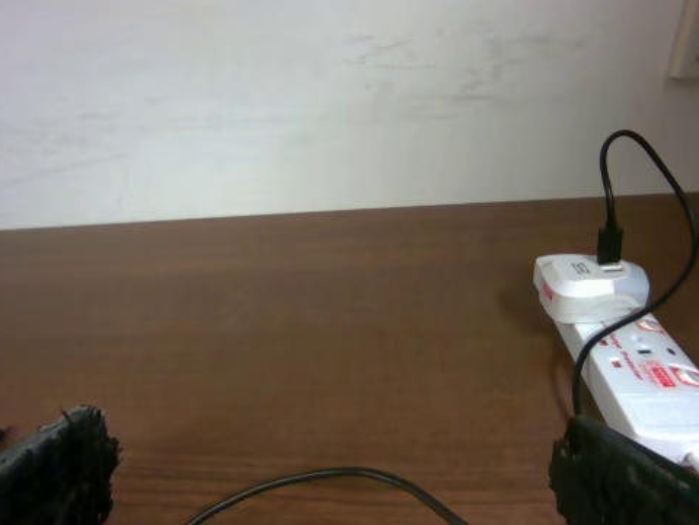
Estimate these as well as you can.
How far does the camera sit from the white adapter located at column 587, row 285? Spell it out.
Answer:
thirty-eight centimetres
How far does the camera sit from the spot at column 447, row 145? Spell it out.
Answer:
fifty-nine centimetres
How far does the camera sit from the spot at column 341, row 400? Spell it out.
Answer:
thirty-four centimetres
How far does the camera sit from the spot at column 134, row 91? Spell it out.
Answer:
fifty-seven centimetres
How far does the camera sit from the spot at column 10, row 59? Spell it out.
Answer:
fifty-six centimetres
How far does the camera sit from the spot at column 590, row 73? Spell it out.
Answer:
fifty-five centimetres
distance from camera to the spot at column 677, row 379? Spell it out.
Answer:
thirty centimetres
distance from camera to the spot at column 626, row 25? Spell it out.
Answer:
fifty-two centimetres
